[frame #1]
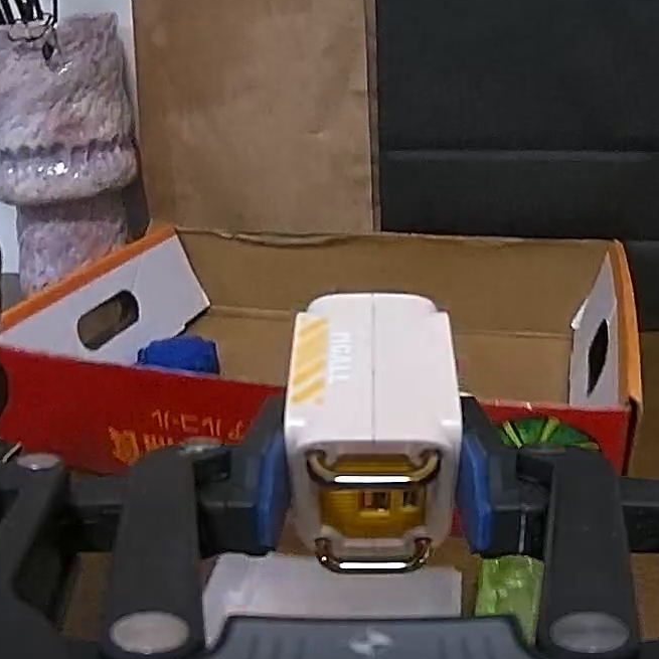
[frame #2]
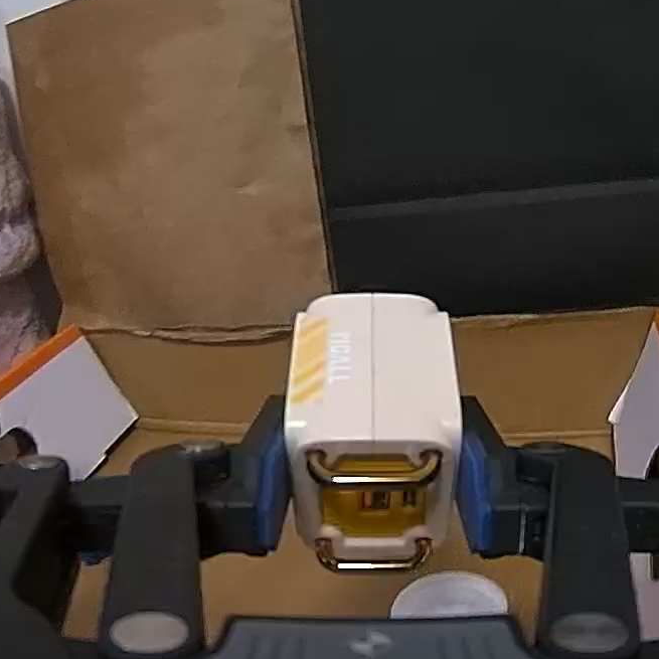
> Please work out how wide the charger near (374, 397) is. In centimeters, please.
approx. 3.0 centimetres
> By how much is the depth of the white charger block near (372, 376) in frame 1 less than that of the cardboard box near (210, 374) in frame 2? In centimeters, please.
28.1 centimetres
